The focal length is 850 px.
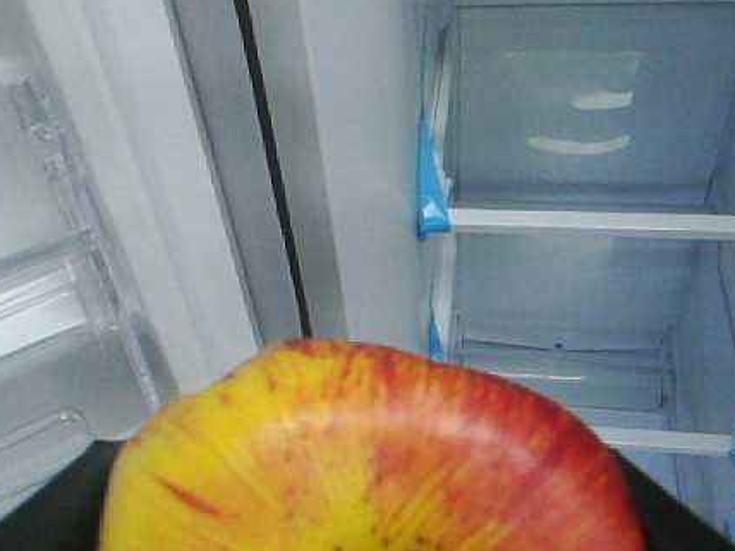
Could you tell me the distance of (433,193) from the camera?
2.025ft

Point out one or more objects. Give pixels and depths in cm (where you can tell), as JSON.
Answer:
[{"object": "apple", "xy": [370, 546], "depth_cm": 8.5}, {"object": "shelves", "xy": [619, 222]}]

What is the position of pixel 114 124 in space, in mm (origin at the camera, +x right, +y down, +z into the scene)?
(-80, -48, 268)

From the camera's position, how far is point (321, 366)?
0.094 m

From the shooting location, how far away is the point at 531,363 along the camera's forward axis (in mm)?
1170

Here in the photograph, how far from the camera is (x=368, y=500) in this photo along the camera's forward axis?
0.086m

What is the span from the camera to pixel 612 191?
101.0cm

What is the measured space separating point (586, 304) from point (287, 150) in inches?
32.60

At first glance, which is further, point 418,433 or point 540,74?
point 540,74

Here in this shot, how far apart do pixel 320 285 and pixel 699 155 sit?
68.2 centimetres

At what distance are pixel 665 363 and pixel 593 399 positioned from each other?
105 millimetres

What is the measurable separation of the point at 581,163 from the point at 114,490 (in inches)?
37.23

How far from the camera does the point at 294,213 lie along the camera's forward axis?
0.383 metres

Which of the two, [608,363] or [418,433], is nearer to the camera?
[418,433]

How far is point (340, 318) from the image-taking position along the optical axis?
0.446m

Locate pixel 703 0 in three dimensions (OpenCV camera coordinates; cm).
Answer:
(33.1, -27.2, 85.4)

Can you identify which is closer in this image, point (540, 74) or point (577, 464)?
point (577, 464)

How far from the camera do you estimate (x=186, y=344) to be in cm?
33.4
